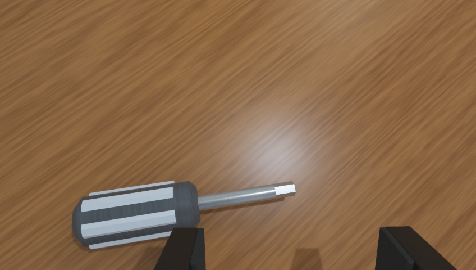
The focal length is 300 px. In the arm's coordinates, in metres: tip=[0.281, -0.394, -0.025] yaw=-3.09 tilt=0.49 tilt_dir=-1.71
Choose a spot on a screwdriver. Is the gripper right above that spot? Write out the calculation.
Screwdriver: at (155, 210)
Spot straight below the gripper: (264, 236)
Offset right in the image ≈ -0.050 m
Offset up in the image ≈ 0.013 m
Image right, in the arm's axes = (cos(yaw), sin(yaw)) = (cos(-3.09), sin(-3.09)) = (-0.999, -0.052)
Image up, in the arm's axes = (-sin(yaw), cos(yaw)) = (0.052, -0.999)
Move = offset right × image right + offset up × image up = -0.050 × (-0.999, -0.052) + 0.013 × (0.052, -0.999) = (0.051, -0.010) m
Goal = tip + move = (0.281, -0.394) + (0.051, -0.010) = (0.332, -0.404) m
Distance to move = √(0.051² + (-0.010)²) = 0.052 m
Lined up (within 0.02 m)? 0.052 ≥ 0.02, so no
